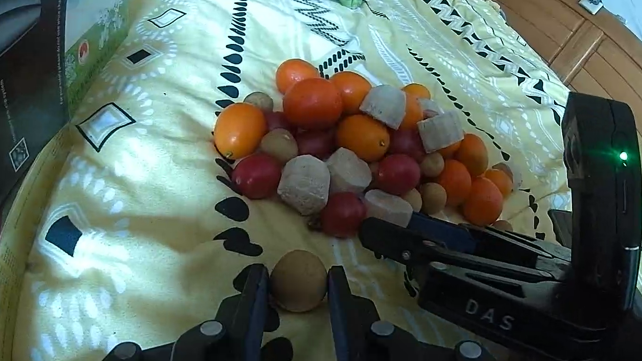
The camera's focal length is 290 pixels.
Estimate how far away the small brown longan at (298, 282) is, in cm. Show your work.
Real size: about 2.6 cm
Edge pixels: (298, 249), (298, 313)
Size in the image = 313 - 249 = 64 px
Distance from the camera = focal length * real size / size in the image = 290 * 2.6 / 64 = 11.8 cm
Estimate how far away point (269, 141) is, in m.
0.175
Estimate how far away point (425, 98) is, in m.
0.276
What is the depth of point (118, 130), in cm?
15.1
